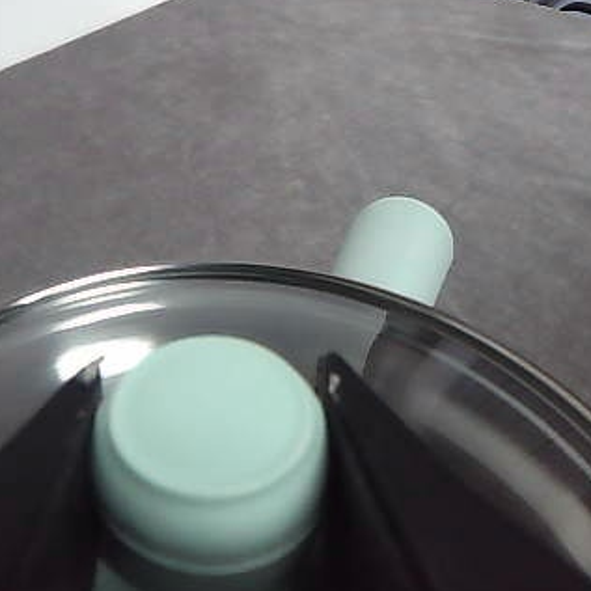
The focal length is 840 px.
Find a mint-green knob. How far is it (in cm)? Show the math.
Pixel: (209, 431)
Opposite edges: (209, 336), (209, 573)
Size in pixels = 573 - 336 = 237 px
Physical size ≈ 2.9 cm
Depth = focal length × physical size / size in pixels = 840 × 2.9 / 237 = 10.3 cm
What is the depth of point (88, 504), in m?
0.105
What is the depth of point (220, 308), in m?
0.175
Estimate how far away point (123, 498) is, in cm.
10.0
